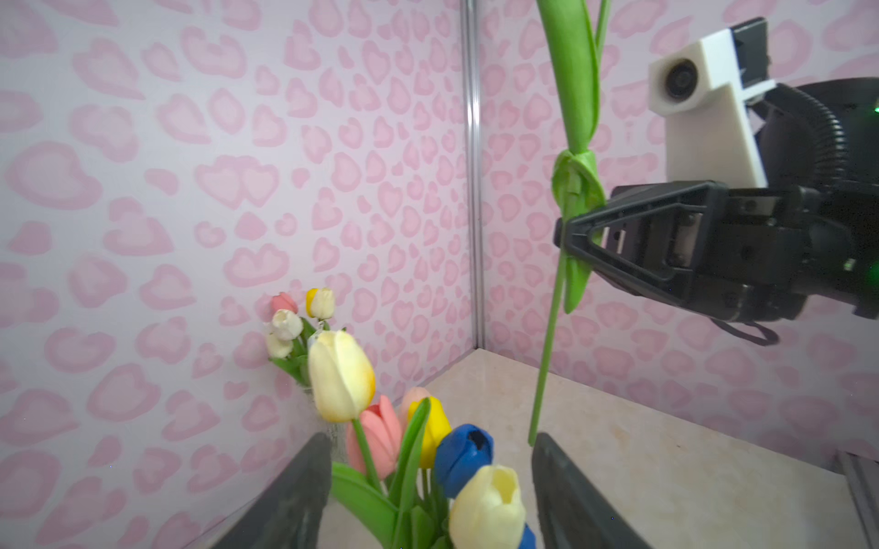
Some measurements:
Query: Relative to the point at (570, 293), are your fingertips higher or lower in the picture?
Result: lower
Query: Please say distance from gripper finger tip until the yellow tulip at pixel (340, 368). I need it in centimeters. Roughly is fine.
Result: about 7cm
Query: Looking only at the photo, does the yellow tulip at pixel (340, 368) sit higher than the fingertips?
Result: yes
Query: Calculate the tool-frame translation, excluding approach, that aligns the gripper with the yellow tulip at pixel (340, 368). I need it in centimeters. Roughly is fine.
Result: left: 4cm; down: 2cm
